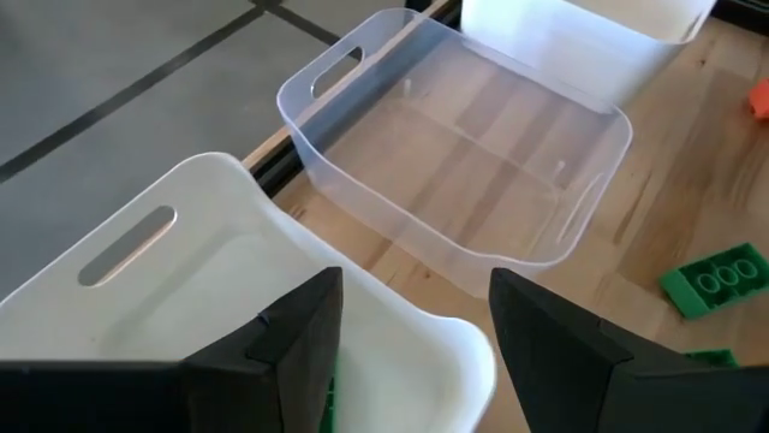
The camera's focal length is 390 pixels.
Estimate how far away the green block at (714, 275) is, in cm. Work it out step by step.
Actual size: about 3.2 cm
Endpoints: (707, 256), (726, 304)
Size in the image = sqrt((726 - 707)^2 + (304 - 256)^2) = 52 px
Depth = focal length * actual size / size in the image = 390 * 3.2 / 52 = 24.0 cm
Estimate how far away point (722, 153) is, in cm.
33.8
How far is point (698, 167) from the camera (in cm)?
32.8
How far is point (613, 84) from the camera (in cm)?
32.9
